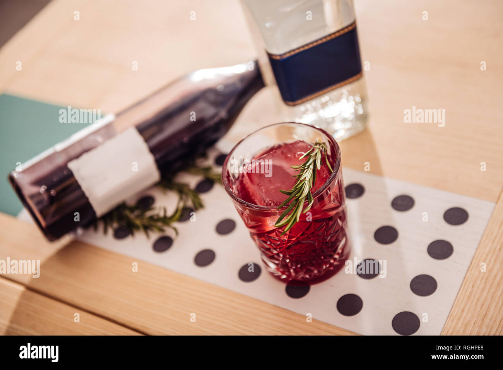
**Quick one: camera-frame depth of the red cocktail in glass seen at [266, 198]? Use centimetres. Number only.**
49.3

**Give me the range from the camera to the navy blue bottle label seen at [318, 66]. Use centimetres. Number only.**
56.7

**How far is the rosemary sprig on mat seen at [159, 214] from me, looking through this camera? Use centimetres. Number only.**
60.1

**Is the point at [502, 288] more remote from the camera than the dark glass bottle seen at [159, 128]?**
No

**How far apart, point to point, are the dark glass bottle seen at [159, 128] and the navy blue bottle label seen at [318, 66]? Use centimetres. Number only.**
13.8

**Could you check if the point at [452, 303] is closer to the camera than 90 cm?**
Yes

